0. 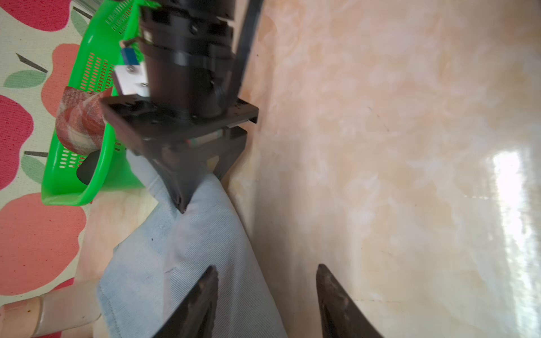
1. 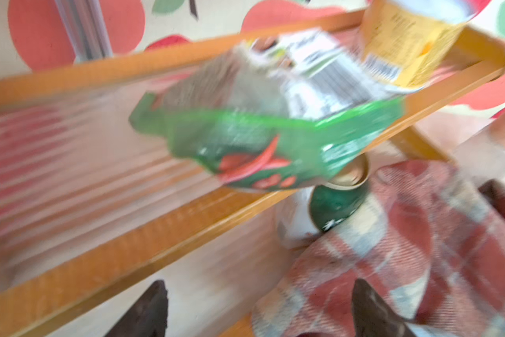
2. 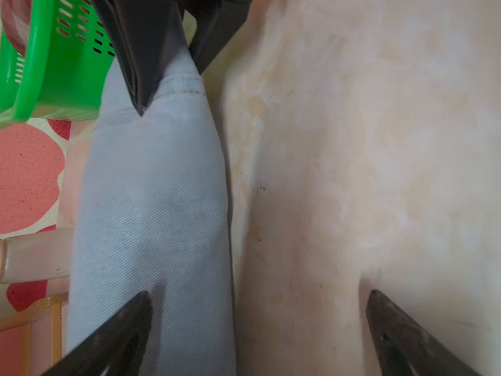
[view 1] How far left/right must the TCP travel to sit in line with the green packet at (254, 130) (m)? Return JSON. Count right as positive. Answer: {"right_m": -0.002}
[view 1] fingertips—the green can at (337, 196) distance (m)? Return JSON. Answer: {"value_m": 0.107}
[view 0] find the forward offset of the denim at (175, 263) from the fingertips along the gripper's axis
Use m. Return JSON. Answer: {"value_m": 0.030}
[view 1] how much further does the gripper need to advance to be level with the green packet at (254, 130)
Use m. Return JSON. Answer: {"value_m": 0.018}
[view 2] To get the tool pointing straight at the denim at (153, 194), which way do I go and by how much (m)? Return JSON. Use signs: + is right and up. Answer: {"right_m": -0.054, "up_m": 0.031}
